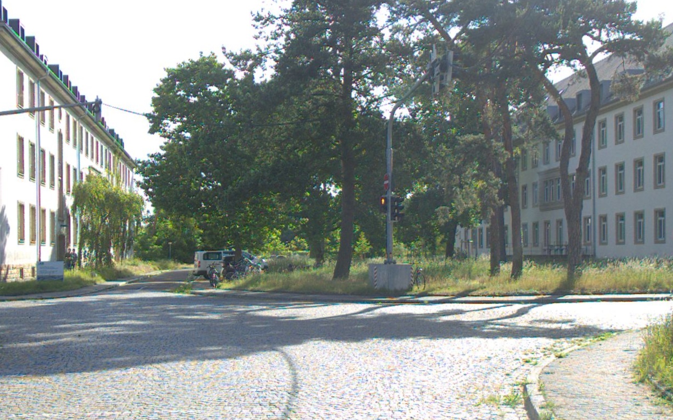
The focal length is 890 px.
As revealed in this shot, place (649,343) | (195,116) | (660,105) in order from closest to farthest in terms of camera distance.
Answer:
1. (649,343)
2. (195,116)
3. (660,105)

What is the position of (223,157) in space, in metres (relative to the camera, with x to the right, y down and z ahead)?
(-6.63, -2.94, 52.15)

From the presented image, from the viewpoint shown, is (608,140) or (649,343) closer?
(649,343)

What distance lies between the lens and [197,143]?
164ft

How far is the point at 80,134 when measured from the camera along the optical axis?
220 feet

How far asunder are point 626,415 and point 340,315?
1429 centimetres

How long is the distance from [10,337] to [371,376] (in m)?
8.92

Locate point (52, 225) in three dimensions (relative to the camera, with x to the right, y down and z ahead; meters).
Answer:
(-18.38, 0.93, 56.50)

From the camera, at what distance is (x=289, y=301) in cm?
2827

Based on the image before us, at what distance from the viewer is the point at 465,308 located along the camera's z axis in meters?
24.8

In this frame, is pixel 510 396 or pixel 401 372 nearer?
pixel 510 396

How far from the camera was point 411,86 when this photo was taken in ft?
109

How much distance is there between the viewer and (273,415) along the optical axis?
27.4ft

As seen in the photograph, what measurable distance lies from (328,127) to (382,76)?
3896 mm

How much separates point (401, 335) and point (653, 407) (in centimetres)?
856

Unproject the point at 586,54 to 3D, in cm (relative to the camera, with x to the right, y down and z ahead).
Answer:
(854, -506, 3151)

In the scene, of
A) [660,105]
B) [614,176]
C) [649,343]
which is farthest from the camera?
[614,176]

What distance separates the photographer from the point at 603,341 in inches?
621

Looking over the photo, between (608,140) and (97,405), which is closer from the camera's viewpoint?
(97,405)

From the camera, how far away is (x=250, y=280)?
3910 centimetres

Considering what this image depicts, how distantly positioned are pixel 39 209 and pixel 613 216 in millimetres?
41455

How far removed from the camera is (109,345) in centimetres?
1495

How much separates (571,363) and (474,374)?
1479mm
